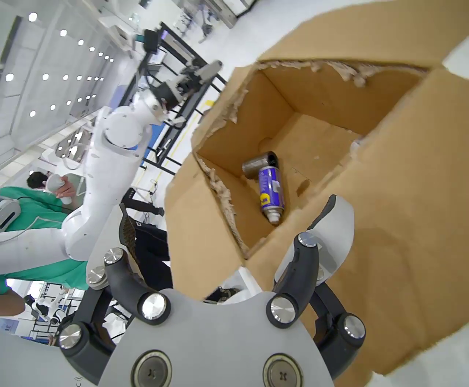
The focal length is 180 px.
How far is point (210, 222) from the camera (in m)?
0.257
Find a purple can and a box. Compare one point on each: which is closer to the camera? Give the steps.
Purple can: at (272, 203), depth ≈ 33.7 cm
Box: at (359, 72), depth ≈ 17.2 cm
Compare the depths: 17.2 < 33.7
Closer: box
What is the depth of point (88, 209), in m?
0.434
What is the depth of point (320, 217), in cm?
8.5
